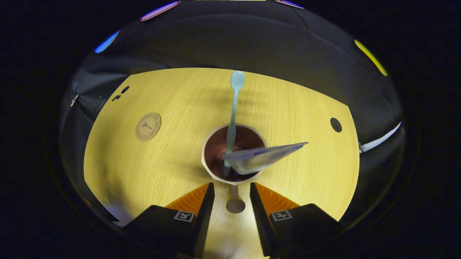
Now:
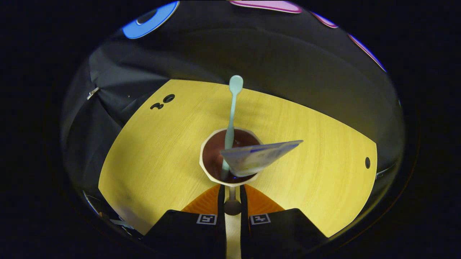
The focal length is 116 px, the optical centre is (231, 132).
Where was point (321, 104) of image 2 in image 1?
[249, 63]
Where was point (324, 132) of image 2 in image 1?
[257, 90]
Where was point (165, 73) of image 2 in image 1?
[125, 71]
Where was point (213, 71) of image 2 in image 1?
[153, 60]
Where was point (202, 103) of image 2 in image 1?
[145, 87]
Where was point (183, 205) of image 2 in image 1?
[123, 172]
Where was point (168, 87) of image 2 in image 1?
[127, 82]
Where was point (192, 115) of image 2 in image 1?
[137, 97]
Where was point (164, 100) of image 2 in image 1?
[122, 92]
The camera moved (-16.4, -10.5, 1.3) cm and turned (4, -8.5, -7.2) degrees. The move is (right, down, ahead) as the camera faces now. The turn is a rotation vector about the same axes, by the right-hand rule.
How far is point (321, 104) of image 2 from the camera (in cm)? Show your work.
Match in image 1: (249, 63)
Lens distortion: too large to triangulate
Estimated depth ≈ 27.7 cm
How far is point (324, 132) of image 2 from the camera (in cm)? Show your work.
Match in image 1: (257, 90)
Lens distortion: too large to triangulate
Estimated depth ≈ 28.6 cm
